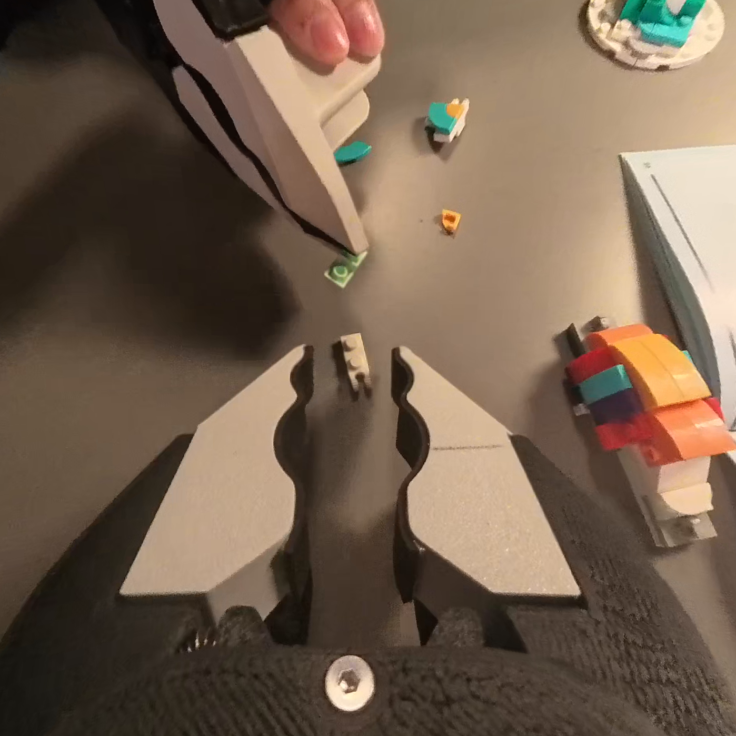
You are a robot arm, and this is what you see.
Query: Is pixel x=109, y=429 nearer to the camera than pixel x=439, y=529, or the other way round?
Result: The closer one is pixel x=439, y=529.
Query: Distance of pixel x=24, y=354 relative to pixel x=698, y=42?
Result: Estimated: 334 mm.
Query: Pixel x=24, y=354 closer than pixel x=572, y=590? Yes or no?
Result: no
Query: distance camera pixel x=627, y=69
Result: Somewhere near 217 mm.
